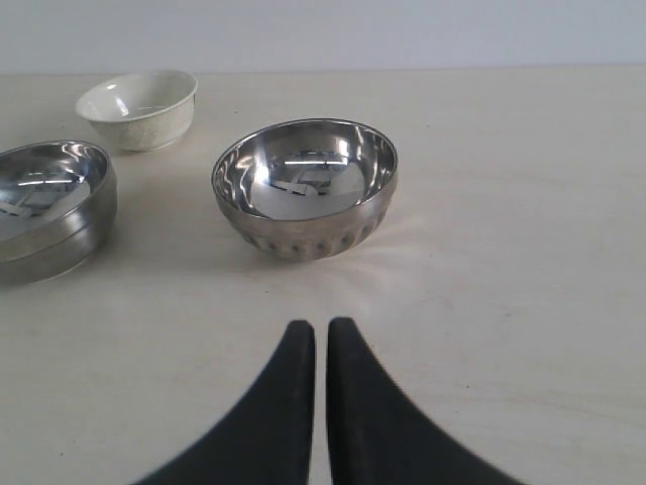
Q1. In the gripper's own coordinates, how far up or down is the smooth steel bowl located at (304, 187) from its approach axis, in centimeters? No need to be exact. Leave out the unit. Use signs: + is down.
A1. 4

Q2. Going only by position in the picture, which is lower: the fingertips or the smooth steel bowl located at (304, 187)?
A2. the fingertips

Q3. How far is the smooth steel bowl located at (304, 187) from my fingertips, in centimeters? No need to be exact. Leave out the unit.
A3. 27

